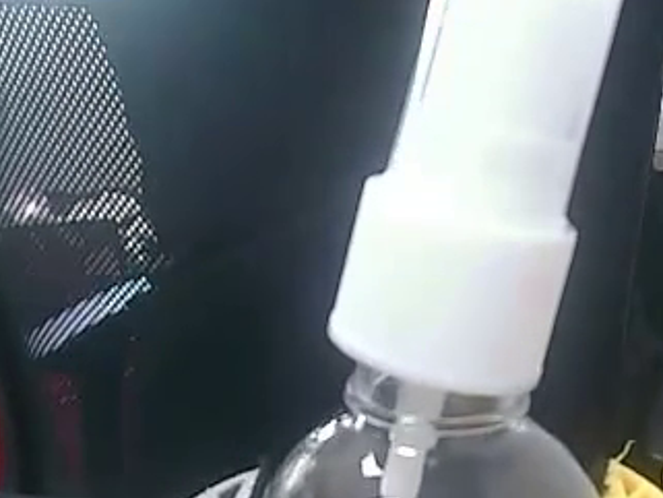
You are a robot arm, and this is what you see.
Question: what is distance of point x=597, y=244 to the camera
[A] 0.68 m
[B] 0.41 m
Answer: B

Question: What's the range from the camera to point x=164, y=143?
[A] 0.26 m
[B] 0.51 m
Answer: B

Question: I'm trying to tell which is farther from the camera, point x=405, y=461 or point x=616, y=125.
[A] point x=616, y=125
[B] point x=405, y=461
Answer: A

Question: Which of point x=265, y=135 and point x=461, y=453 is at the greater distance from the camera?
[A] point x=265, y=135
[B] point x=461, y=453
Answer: A

